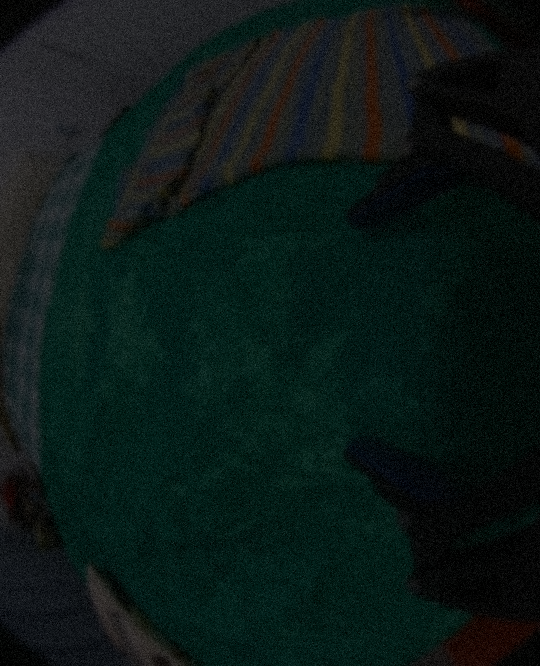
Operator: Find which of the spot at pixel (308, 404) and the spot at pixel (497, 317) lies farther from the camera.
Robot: The spot at pixel (308, 404), it's more distant.
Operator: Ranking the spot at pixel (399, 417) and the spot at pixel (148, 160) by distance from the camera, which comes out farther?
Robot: The spot at pixel (148, 160), I'd say.
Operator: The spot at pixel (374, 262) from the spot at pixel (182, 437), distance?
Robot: It's about 0.171 m.
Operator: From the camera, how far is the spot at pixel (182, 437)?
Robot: The spot at pixel (182, 437) sits about 0.178 m away.
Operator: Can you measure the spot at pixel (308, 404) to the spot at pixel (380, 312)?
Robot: Best guess: 0.057 m.
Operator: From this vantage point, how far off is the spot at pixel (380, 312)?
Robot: Maybe 0.116 m.
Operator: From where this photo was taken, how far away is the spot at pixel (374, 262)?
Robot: Around 0.121 m.
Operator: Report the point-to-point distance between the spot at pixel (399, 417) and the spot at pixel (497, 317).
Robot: approx 0.064 m
